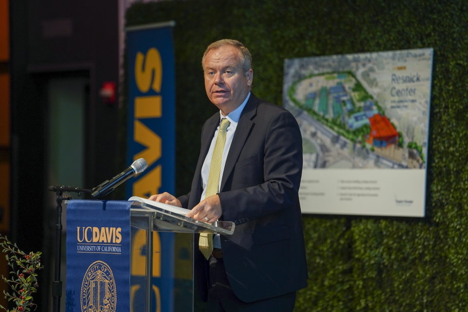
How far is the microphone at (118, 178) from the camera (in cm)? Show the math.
Opposite edges: (92, 197), (146, 161)
Real span across the view ≈ 20.8 cm
Apparent span = √((146 − 92)² + (197 − 161)²) = 65 px
Focal length ≈ 1670 px
Depth = focal length × real span / apparent span = 1670 × 20.8 / 65 = 534.4 cm
